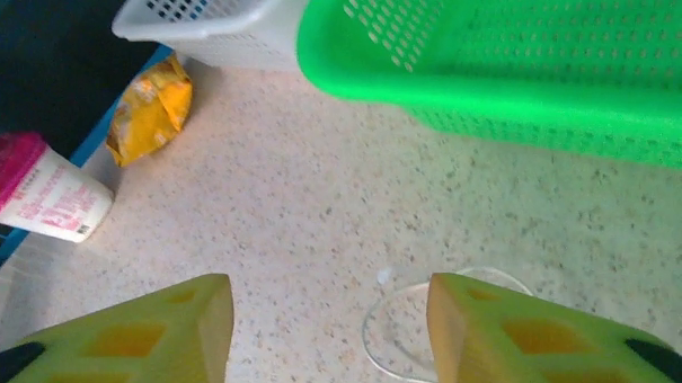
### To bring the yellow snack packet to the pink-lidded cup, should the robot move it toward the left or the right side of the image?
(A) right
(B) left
(B)

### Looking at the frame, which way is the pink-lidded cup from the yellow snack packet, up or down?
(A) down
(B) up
(A)

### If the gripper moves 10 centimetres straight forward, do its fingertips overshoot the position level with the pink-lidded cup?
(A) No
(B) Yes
(A)

